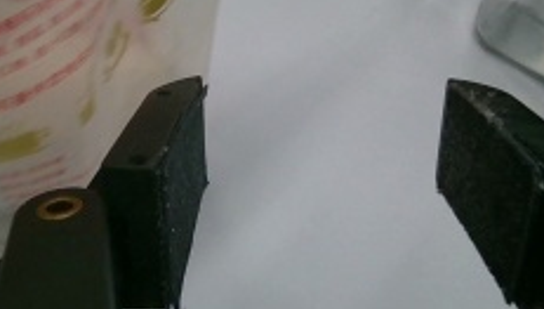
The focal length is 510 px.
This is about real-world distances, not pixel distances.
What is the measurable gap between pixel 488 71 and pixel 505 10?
0.131 ft

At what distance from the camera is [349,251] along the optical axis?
0.249 m

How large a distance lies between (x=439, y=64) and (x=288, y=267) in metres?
0.168

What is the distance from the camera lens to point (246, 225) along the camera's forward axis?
24.0cm

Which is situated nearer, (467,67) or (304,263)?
(304,263)

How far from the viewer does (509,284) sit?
8.1cm

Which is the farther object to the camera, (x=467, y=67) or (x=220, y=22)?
(x=467, y=67)

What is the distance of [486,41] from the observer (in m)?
0.330

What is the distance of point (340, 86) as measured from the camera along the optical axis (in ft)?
0.955

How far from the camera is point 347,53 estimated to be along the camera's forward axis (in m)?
0.304

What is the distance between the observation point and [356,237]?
0.253 metres

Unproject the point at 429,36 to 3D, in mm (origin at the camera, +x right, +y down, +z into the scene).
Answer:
(103, -77, 329)

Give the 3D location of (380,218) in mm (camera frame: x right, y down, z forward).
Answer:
(55, 32, 261)

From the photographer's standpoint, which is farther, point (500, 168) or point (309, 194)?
point (309, 194)

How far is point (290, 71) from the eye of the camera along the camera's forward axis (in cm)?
28.6

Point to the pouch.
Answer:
(10, 5)

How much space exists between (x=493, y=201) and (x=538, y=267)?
0.012 metres

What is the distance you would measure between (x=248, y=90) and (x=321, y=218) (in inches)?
3.04
